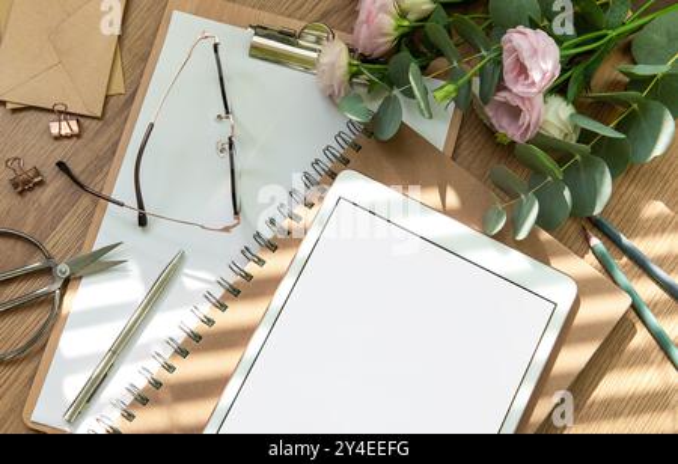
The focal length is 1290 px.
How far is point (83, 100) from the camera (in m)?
0.896
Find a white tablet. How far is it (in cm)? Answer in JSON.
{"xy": [397, 326], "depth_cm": 86.1}
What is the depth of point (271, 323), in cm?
86.1
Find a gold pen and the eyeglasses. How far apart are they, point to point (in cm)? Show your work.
Gold pen: pixel (122, 342), depth ~ 86.8 cm
Eyeglasses: pixel (146, 139), depth ~ 88.9 cm
Difference in the image plane ~ 13.9 cm
Depth difference = 88.9 - 86.8 = 2.1 cm
Distance = sqrt(difference in the image plane**2 + depth difference**2) = sqrt(13.9**2 + 2.1**2) = 14.1 cm
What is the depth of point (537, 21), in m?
0.845
